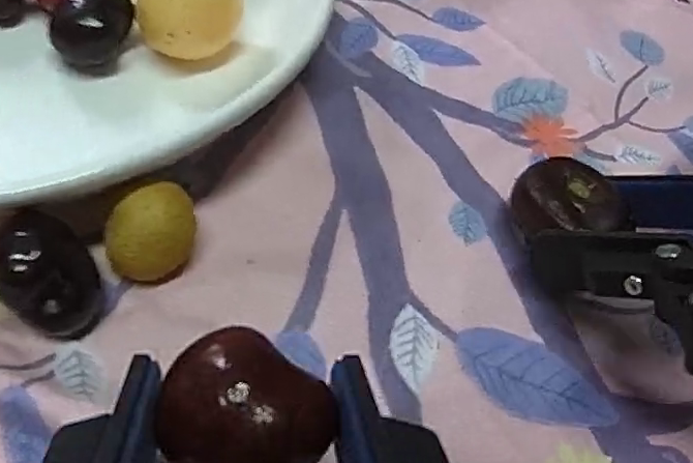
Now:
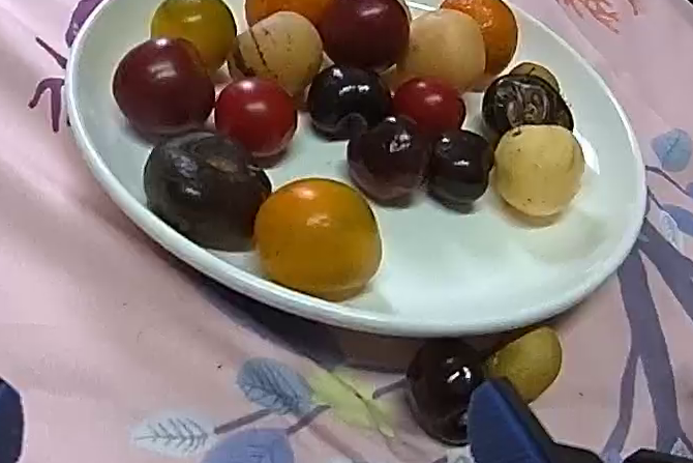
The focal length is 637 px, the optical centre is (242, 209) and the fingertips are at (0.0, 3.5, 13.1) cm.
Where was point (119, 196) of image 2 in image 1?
out of view
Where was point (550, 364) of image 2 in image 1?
[171, 225]
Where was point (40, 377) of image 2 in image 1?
out of view
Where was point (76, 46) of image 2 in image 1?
out of view
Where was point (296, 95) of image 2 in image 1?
out of view
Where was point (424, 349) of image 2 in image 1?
[2, 227]
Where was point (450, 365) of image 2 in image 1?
[18, 240]
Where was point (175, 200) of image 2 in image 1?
out of view
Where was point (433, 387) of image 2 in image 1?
[2, 270]
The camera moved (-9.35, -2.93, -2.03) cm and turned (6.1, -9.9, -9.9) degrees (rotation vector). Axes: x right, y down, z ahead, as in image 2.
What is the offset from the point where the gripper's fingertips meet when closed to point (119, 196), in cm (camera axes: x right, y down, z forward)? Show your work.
Same point in image 1: out of view, so can't triangulate
Estimated depth: about 19.9 cm
Right of the camera = (x - centre x) * depth / focal length = (119 - 242) * 19.9 / 637 = -3.8 cm
Down from the camera = (y - centre y) * depth / focal length = (196 - 209) * 19.9 / 637 = -0.4 cm
Offset = (right, down, depth) - fingertips = (-3.8, -0.4, 19.9) - (0.0, 3.5, 13.1) = (-3.8, -3.9, 6.8) cm
Between the fingers? no
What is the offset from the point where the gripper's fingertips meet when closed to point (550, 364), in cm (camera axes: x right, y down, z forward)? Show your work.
Same point in image 1: (171, 225)
Lens distortion: too large to triangulate
Estimated depth: about 18.9 cm
Right of the camera: about 10.2 cm
Down from the camera: about 5.1 cm
Offset = (right, down, depth) - fingertips = (10.2, 5.1, 18.9) - (0.0, 3.5, 13.1) = (10.2, 1.6, 5.8) cm
Between the fingers? no
